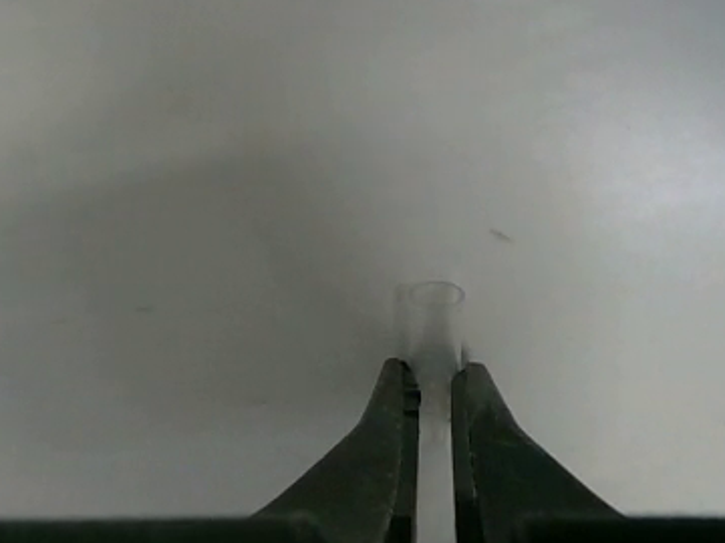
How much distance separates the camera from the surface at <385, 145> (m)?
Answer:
~0.130 m
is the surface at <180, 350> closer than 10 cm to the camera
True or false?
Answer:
false
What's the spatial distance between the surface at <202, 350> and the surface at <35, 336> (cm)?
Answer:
~2.9 cm
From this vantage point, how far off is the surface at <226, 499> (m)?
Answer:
~0.163 m
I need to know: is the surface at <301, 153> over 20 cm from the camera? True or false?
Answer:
false
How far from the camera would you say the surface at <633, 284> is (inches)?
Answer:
~5.6 in
